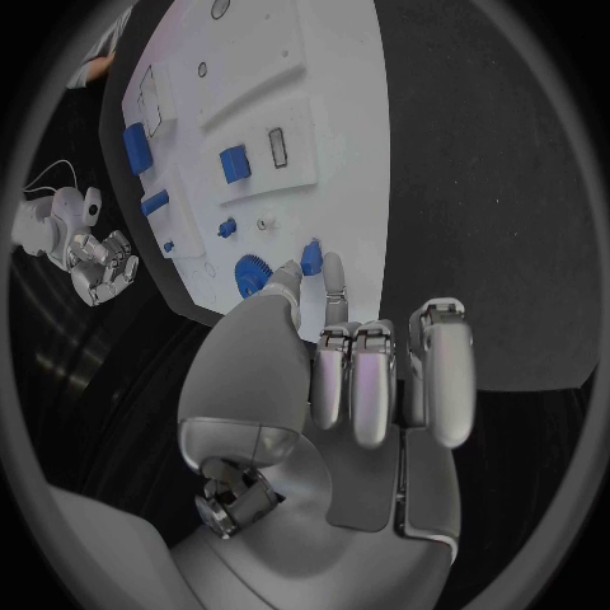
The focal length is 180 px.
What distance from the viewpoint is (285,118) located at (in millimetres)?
92

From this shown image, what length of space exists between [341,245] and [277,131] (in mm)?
87

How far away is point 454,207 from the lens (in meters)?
0.09

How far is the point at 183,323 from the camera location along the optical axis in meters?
1.11

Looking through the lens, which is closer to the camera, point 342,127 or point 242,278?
point 342,127

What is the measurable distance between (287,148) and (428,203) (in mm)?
104

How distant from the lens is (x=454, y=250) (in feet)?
0.34

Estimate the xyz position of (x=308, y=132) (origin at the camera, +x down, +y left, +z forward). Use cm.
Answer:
(-9.3, 0.0, 9.4)

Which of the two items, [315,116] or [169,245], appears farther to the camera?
[169,245]

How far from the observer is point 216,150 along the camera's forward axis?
12.2 cm

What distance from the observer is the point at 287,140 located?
101 mm

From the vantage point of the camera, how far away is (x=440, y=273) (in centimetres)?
11.7

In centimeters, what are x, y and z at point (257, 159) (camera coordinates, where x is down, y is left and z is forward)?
(-9.3, 4.0, 11.6)

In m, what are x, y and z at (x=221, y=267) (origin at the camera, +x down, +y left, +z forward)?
(-0.044, 0.121, 0.226)

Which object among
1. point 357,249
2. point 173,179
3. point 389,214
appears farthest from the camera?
point 173,179

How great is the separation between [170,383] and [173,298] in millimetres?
754

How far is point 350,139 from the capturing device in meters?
0.09

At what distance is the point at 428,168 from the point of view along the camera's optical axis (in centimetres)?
8.4

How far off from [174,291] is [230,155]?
1.323ft

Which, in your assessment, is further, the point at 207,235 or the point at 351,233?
the point at 207,235

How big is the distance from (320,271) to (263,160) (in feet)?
0.29

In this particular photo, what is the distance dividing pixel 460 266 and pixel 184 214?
0.30m

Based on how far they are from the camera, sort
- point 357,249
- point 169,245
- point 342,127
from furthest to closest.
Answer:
point 169,245 → point 357,249 → point 342,127
